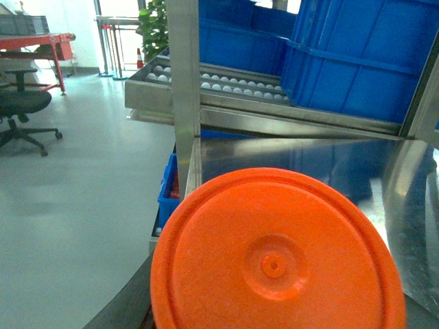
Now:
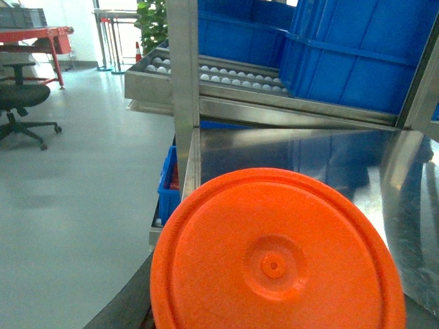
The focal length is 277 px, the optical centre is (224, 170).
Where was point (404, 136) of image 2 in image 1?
[407, 146]
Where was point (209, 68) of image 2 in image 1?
[210, 76]
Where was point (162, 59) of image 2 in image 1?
[163, 68]
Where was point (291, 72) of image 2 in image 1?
[293, 80]
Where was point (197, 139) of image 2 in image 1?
[198, 149]
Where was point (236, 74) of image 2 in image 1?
[237, 82]
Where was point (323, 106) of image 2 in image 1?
[325, 115]
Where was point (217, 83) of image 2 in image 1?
[218, 92]
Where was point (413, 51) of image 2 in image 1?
[416, 60]
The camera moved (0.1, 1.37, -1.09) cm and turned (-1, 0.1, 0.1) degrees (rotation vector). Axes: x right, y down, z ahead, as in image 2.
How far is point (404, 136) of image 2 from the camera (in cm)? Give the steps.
In image 1: (407, 146)
Lens distortion: small
Without the rotation = (407, 146) rotated by (1, -0.1, -0.1) degrees = (407, 141)
Disparity in y = 141 - 136 = 5 px, too small to triangulate
Estimated depth ≈ 73.1 cm
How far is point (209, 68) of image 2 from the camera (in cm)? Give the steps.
In image 1: (210, 76)
Lens distortion: small
Without the rotation = (210, 76) rotated by (1, -0.1, -0.1) degrees = (209, 71)
Disparity in y = 71 - 68 = 3 px, too small to triangulate
Estimated depth ≈ 110.3 cm
